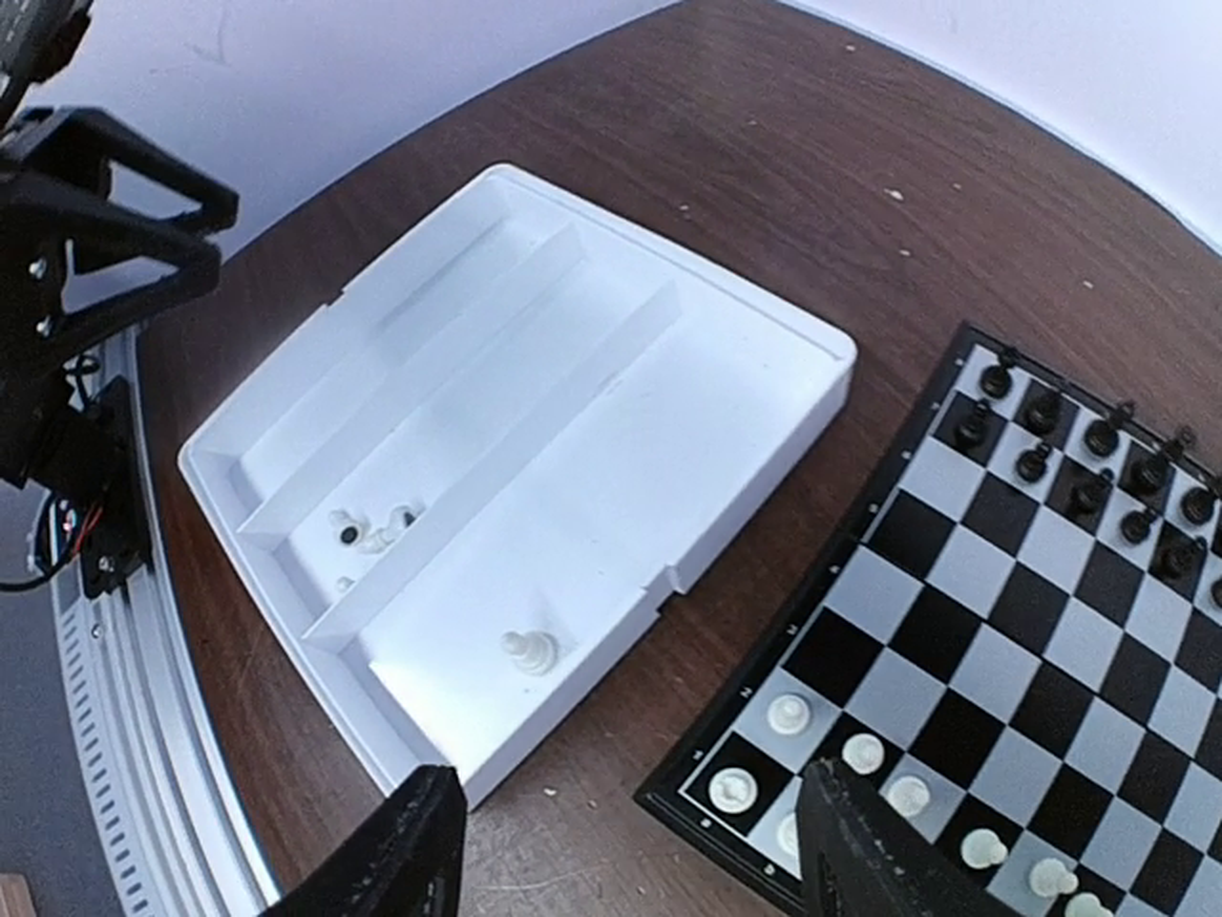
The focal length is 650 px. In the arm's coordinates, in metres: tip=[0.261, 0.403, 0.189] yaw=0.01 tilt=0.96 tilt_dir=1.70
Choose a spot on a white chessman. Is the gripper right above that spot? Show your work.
White chessman: pixel (531, 650)
Going straight down, the gripper lands at: (703, 799)
Error right in the picture ≈ -0.070 m
Error up in the picture ≈ 0.066 m
Picture right, in the arm's axes = (cos(yaw), sin(yaw)) = (cos(0.01), sin(0.01)) = (1.000, 0.010)
Picture up, in the arm's axes = (-sin(yaw), cos(yaw)) = (-0.010, 1.000)
Move = error right · picture right + error up · picture up = -0.070 · (1.000, 0.010) + 0.066 · (-0.010, 1.000) = (-0.071, 0.065) m
New position = tip + move = (0.261, 0.403) + (-0.071, 0.065) = (0.190, 0.468) m
Distance to move = √((-0.071)² + 0.065²) = 0.096 m
Lined up (within 0.02 m)? 0.096 ≥ 0.02, so no
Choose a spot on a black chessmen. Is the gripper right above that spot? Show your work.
Black chessmen: pixel (1100, 438)
Going straight down, the gripper lands at: (703, 799)
Error right in the picture ≈ 0.206 m
Error up in the picture ≈ 0.132 m
Picture right, in the arm's axes = (cos(yaw), sin(yaw)) = (cos(0.01), sin(0.01)) = (1.000, 0.010)
Picture up, in the arm's axes = (-sin(yaw), cos(yaw)) = (-0.010, 1.000)
Move = error right · picture right + error up · picture up = 0.206 · (1.000, 0.010) + 0.132 · (-0.010, 1.000) = (0.205, 0.134) m
New position = tip + move = (0.261, 0.403) + (0.205, 0.134) = (0.466, 0.537) m
Distance to move = √(0.205² + 0.134²) = 0.245 m
Lined up (within 0.02 m)? 0.245 ≥ 0.02, so no
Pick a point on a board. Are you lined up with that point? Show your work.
Board: pixel (978, 621)
Going straight down, the gripper lands at: (703, 799)
Error right in the picture ≈ 0.120 m
Error up in the picture ≈ 0.058 m
Picture right, in the arm's axes = (cos(yaw), sin(yaw)) = (cos(0.01), sin(0.01)) = (1.000, 0.010)
Picture up, in the arm's axes = (-sin(yaw), cos(yaw)) = (-0.010, 1.000)
Move = error right · picture right + error up · picture up = 0.120 · (1.000, 0.010) + 0.058 · (-0.010, 1.000) = (0.119, 0.059) m
New position = tip + move = (0.261, 0.403) + (0.119, 0.059) = (0.380, 0.462) m
Distance to move = √(0.119² + 0.059²) = 0.133 m
Lined up (within 0.02 m)? 0.133 ≥ 0.02, so no
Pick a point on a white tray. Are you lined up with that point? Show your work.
White tray: pixel (583, 402)
Going straight down, the gripper lands at: (703, 799)
Error right in the picture ≈ -0.049 m
Error up in the picture ≈ 0.193 m
Picture right, in the arm's axes = (cos(yaw), sin(yaw)) = (cos(0.01), sin(0.01)) = (1.000, 0.010)
Picture up, in the arm's axes = (-sin(yaw), cos(yaw)) = (-0.010, 1.000)
Move = error right · picture right + error up · picture up = -0.049 · (1.000, 0.010) + 0.193 · (-0.010, 1.000) = (-0.051, 0.193) m
New position = tip + move = (0.261, 0.403) + (-0.051, 0.193) = (0.210, 0.596) m
Distance to move = √((-0.051)² + 0.193²) = 0.200 m
Lined up (within 0.02 m)? 0.200 ≥ 0.02, so no
